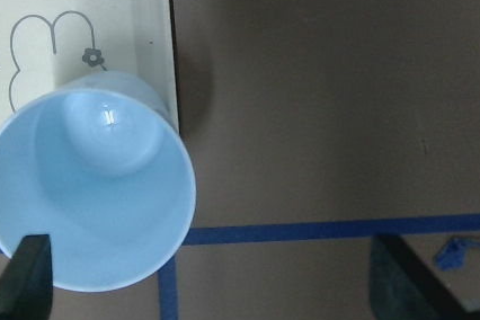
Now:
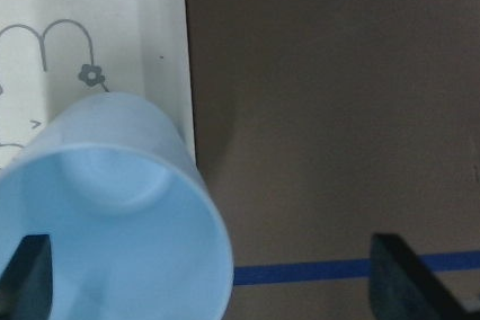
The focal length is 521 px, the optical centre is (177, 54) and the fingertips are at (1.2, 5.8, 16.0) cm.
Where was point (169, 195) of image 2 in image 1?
[156, 157]
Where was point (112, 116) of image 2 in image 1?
[107, 90]
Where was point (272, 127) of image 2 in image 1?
[244, 103]
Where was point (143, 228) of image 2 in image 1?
[134, 184]
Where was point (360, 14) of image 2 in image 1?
[317, 7]
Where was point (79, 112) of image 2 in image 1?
[81, 82]
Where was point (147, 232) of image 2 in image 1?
[137, 187]
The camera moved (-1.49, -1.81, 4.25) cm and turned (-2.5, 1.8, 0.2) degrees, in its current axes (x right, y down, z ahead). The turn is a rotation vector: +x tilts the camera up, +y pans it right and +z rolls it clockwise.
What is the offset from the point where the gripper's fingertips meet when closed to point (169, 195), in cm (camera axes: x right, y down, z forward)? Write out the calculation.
Same point in image 1: (156, 157)
Lens distortion: small
Without the rotation = (156, 157) rotated by (2.5, -1.8, -0.2) degrees = (140, 134)
Parallax in y = 134 - 195 = -61 px
Pixels from centre = 134 - 54 = 80 px
Depth = (focal length × move down - pixels from centre × move ahead) / parallax = (521 × (-1.81) - 80 × 4.25) / (-61) = (-943.01 - 340) / (-61) = -1283.01 / (-61) = 21.0 cm
Right of the camera = (x - centre x) × depth / focal length = (169 - 177) × 21.0 / 521 = -0.3 cm
Down from the camera = (y - centre y) × depth / focal length = (195 - 54) × 21.0 / 521 = 5.7 cm
Offset = (right, down, depth) - fingertips = (-0.3, 5.7, 21.0) - (1.2, 5.8, 16.0) = (-1.5, -0.1, 5.0) cm
Would the fingertips close on that exact spot? no
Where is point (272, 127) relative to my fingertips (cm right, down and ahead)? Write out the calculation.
Same point in image 1: (244, 103)
Lens distortion: small
Without the rotation = (244, 103) rotated by (2.5, -1.8, -0.2) degrees = (227, 80)
Parallax in y = 80 - 127 = -47 px
Pixels from centre = 80 - 54 = 26 px
Depth = (focal length × move down - pixels from centre × move ahead) / parallax = (521 × (-1.81) - 26 × 4.25) / (-47) = (-943.01 - 110.5) / (-47) = -1053.51 / (-47) = 22.4 cm
Right of the camera = (x - centre x) × depth / focal length = (272 - 177) × 22.4 / 521 = 4.1 cm
Down from the camera = (y - centre y) × depth / focal length = (127 - 54) × 22.4 / 521 = 3.1 cm
Offset = (right, down, depth) - fingertips = (4.1, 3.1, 22.4) - (1.2, 5.8, 16.0) = (2.9, -2.7, 6.4) cm
Would the fingertips close on that exact spot? no
